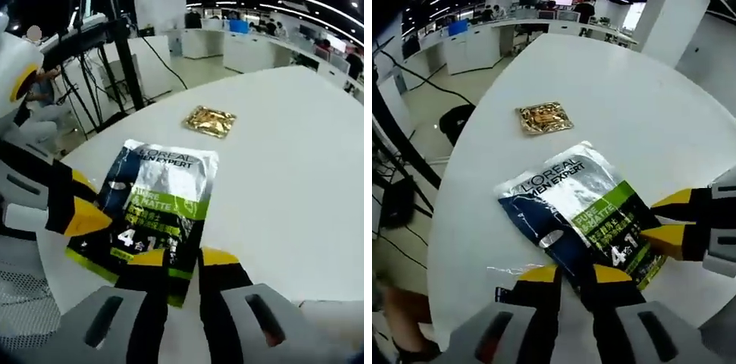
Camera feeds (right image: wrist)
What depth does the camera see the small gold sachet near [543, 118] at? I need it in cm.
19.8 centimeters

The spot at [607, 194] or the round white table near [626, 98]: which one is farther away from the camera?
the round white table near [626, 98]

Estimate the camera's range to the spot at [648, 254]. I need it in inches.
4.8 inches

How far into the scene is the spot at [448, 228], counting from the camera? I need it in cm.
12.6 centimeters

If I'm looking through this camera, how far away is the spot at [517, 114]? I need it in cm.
20.2 centimeters

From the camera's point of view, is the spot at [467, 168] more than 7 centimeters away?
yes

